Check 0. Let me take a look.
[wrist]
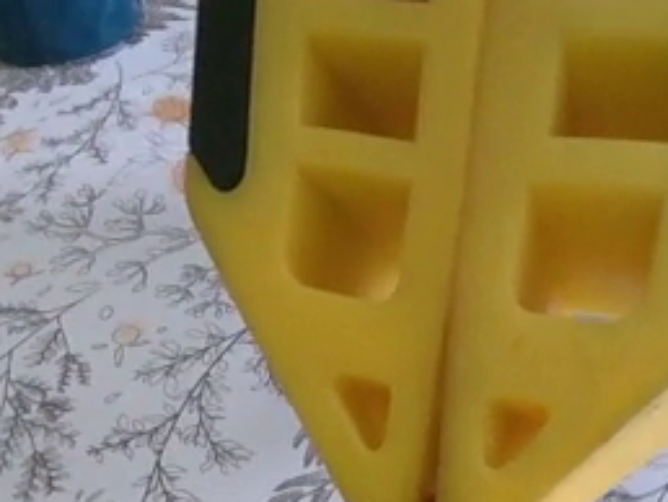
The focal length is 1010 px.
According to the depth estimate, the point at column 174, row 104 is 17.8 inches from the camera.
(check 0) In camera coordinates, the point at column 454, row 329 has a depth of 3.2 inches.
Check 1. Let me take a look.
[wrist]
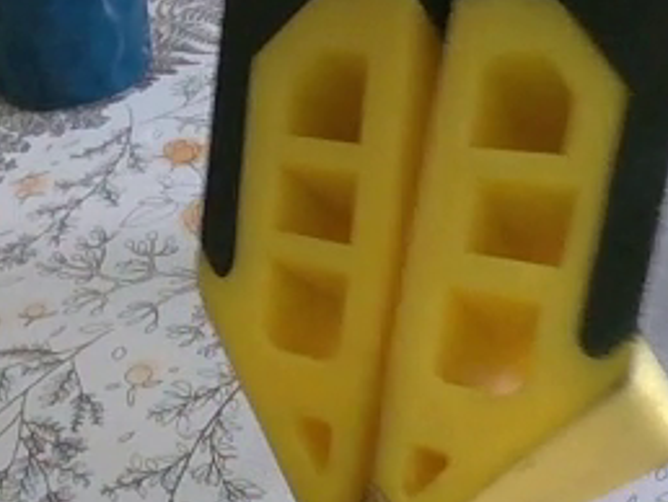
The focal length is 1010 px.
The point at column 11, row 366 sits 13.6 inches from the camera.
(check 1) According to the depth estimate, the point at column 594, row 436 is 3.8 inches from the camera.
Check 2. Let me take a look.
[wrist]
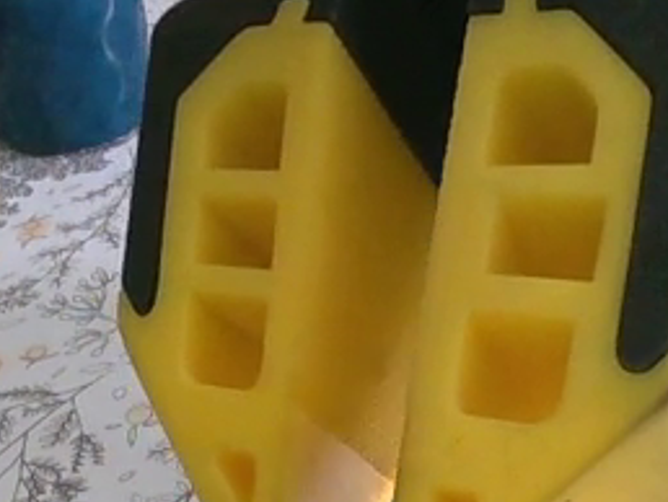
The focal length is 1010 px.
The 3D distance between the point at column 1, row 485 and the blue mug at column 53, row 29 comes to 8.6 inches.
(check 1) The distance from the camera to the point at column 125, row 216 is 16.4 inches.
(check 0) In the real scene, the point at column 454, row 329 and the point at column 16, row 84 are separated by 16.7 inches, point to point.
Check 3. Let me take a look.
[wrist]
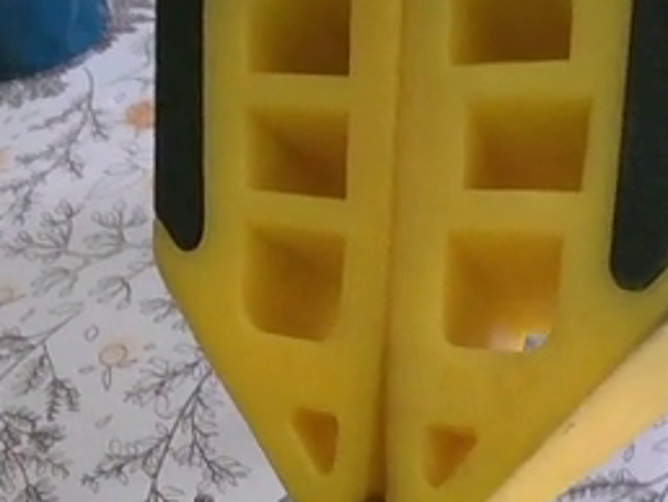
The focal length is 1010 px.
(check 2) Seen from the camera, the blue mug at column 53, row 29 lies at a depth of 17.8 inches.
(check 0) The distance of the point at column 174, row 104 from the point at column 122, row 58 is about 2.0 inches.
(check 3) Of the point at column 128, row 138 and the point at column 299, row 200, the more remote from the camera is the point at column 128, row 138.
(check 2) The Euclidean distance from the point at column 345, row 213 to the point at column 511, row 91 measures 1.0 inches.
